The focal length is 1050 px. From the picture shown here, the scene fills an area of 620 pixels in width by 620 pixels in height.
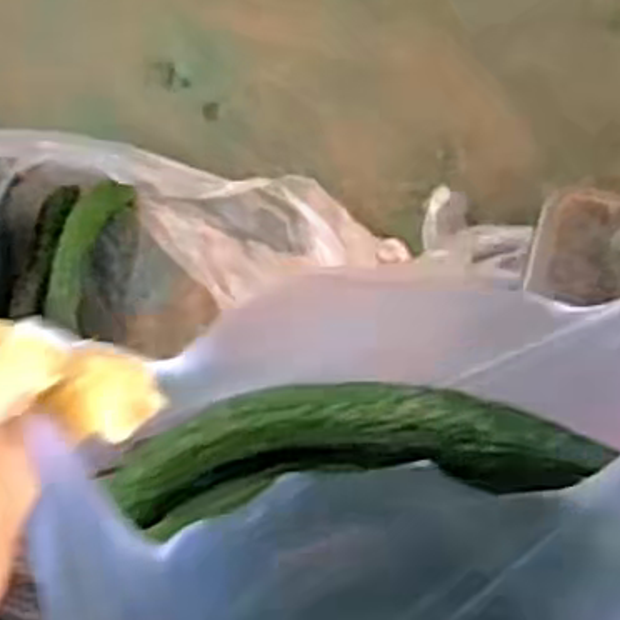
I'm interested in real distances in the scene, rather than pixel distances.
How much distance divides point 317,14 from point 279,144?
17.2cm

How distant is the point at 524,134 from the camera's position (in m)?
1.18

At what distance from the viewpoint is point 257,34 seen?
4.115 ft

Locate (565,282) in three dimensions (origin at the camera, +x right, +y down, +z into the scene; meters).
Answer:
(0.235, -0.022, 1.018)

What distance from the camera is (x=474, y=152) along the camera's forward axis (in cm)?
117.2

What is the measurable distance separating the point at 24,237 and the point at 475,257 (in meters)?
0.46

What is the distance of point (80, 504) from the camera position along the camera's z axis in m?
0.41

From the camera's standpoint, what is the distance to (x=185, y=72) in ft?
4.04

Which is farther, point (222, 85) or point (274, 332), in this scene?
point (222, 85)

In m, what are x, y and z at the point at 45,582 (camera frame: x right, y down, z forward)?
(-0.115, 0.118, 0.438)

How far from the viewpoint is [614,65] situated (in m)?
1.21

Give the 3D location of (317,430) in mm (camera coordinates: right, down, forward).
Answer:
(4, 66, 570)

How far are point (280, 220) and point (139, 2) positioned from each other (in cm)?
37.1

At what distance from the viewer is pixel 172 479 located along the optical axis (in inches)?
23.05

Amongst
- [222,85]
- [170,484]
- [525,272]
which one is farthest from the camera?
[222,85]

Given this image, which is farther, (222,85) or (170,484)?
(222,85)

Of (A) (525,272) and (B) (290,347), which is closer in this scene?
(B) (290,347)

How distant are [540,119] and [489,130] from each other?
0.270 feet

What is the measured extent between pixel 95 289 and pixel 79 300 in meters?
0.09

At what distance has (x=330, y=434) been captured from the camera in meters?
0.57

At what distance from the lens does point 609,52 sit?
1.21 meters

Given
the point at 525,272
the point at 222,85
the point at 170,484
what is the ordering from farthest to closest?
the point at 222,85
the point at 525,272
the point at 170,484

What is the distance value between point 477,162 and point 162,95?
14.04 inches
